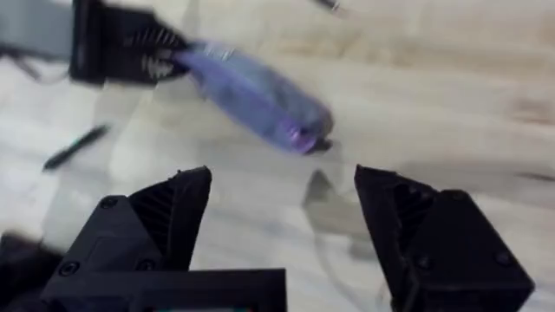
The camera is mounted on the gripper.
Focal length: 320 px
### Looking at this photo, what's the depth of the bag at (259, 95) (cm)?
33.9 centimeters

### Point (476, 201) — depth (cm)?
36.1 centimeters

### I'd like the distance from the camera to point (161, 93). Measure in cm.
48.8 centimeters

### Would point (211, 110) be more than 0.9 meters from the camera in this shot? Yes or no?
no

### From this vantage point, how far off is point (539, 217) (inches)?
13.5 inches

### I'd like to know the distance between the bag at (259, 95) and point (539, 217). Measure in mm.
330 millimeters

